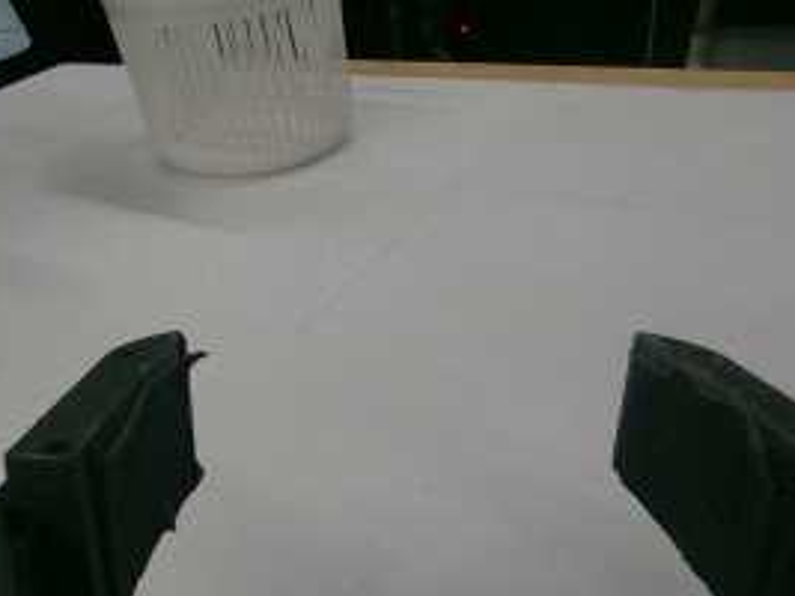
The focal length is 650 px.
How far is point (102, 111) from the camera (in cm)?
50.1
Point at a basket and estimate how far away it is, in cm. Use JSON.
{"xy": [236, 81], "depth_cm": 32.8}
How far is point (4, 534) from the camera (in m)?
0.06
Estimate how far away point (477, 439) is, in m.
0.19
